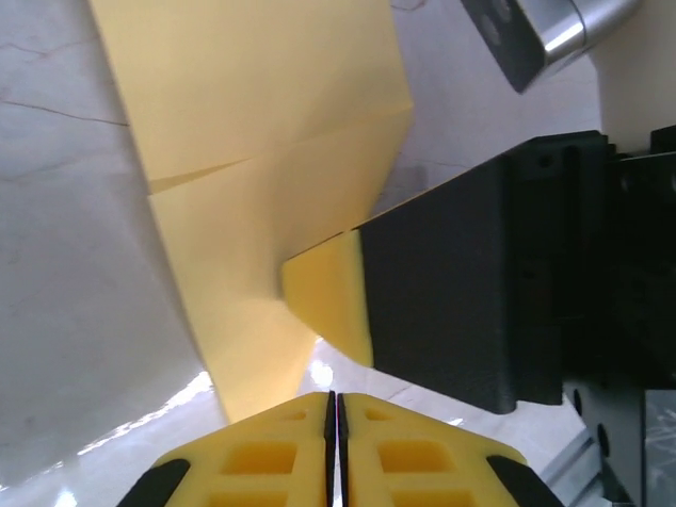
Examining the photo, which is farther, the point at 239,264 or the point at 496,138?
the point at 496,138

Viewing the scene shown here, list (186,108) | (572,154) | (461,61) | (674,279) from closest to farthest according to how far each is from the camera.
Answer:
(674,279)
(572,154)
(186,108)
(461,61)

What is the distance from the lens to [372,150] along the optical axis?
0.149 metres

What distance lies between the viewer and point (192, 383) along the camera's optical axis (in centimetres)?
12.0

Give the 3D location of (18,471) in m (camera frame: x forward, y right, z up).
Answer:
(0.098, -0.076, -0.052)

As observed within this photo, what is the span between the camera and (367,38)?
14.4 cm

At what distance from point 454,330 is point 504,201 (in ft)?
0.100

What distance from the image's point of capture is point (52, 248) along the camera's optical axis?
0.099m

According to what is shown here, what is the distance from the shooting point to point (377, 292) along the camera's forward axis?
0.099 metres

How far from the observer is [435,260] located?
0.309 ft

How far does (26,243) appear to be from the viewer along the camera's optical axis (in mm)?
96

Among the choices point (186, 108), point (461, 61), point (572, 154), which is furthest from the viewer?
point (461, 61)

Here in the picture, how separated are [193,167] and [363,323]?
0.063m

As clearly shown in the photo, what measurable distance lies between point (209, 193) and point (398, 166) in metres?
0.072

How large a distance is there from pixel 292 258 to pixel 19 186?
69 millimetres

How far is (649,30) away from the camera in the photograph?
88 mm

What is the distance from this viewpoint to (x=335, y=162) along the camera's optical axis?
0.141 m

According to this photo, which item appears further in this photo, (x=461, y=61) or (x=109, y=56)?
(x=461, y=61)

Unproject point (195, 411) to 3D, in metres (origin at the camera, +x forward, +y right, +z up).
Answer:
(0.121, -0.042, -0.046)

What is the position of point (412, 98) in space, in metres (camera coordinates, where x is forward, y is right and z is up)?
(0.158, 0.028, 0.058)

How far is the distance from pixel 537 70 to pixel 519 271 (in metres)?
0.055

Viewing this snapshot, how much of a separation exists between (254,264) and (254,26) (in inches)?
2.77

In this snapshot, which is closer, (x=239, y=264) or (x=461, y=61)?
(x=239, y=264)
